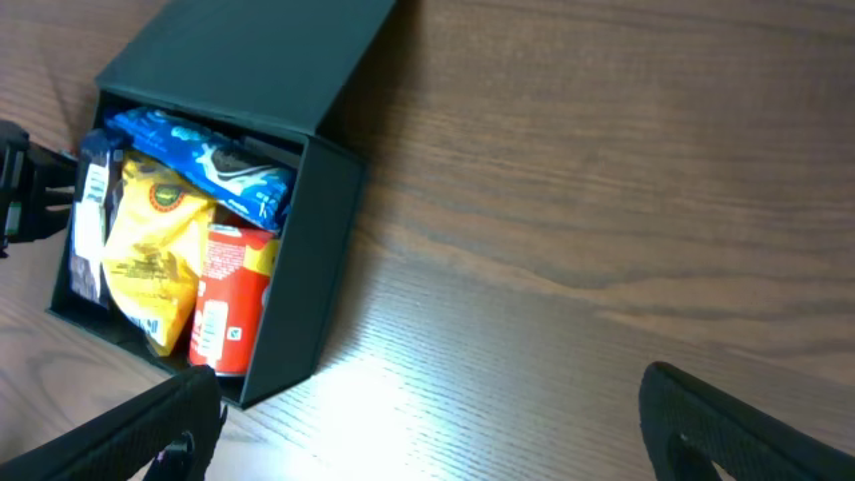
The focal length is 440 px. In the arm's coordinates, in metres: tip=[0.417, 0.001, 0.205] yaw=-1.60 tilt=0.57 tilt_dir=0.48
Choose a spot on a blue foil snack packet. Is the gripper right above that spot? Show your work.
Blue foil snack packet: pixel (233, 174)
Where the gripper would land: (518, 308)
Offset right in the picture ~ -0.173 m
Offset up in the picture ~ 0.088 m
Picture right, in the arm's axes = (cos(yaw), sin(yaw)) = (cos(-1.60), sin(-1.60)) = (-0.029, -1.000)
Picture up, in the arm's axes = (-sin(yaw), cos(yaw)) = (1.000, -0.029)
Move = offset right * picture right + offset up * picture up = -0.173 * (-0.029, -1.000) + 0.088 * (1.000, -0.029) = (0.093, 0.170) m
Goal = tip + move = (0.417, 0.001) + (0.093, 0.170) = (0.510, 0.171) m
Length of the move = sqrt(0.093**2 + 0.170**2) = 0.194 m
Lined up (within 0.02 m)? 0.194 >= 0.02, so no
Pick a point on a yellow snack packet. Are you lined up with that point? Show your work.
Yellow snack packet: pixel (158, 234)
Where the gripper would land: (518, 308)
Offset right in the picture ~ -0.247 m
Offset up in the picture ~ 0.051 m
Picture right, in the arm's axes = (cos(yaw), sin(yaw)) = (cos(-1.60), sin(-1.60)) = (-0.029, -1.000)
Picture up, in the arm's axes = (-sin(yaw), cos(yaw)) = (1.000, -0.029)
Move = offset right * picture right + offset up * picture up = -0.247 * (-0.029, -1.000) + 0.051 * (1.000, -0.029) = (0.058, 0.246) m
Goal = tip + move = (0.417, 0.001) + (0.058, 0.246) = (0.475, 0.247) m
Length of the move = sqrt(0.058**2 + 0.246**2) = 0.253 m
Lined up (within 0.02 m)? 0.253 >= 0.02, so no
